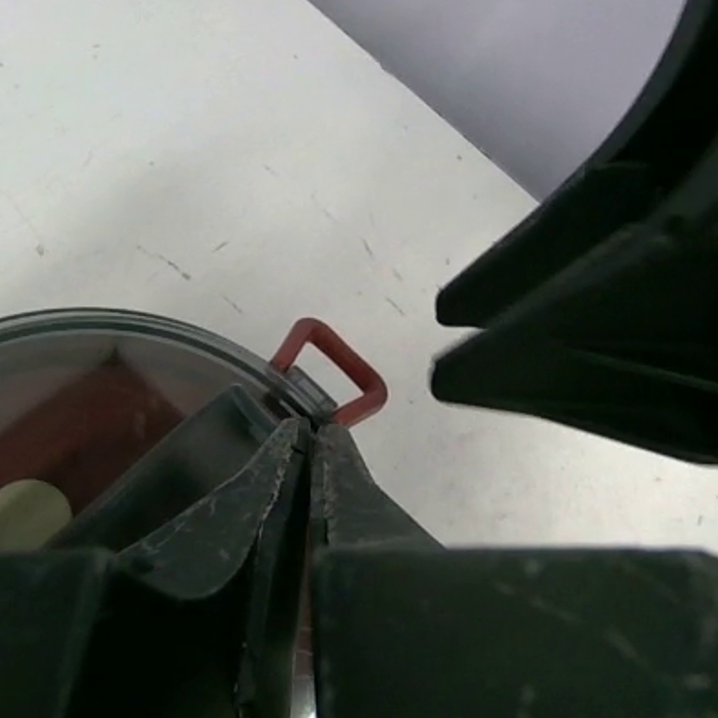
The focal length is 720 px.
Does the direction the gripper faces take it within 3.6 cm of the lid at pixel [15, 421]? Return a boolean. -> False
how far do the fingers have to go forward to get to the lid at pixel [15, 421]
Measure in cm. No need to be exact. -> 2 cm
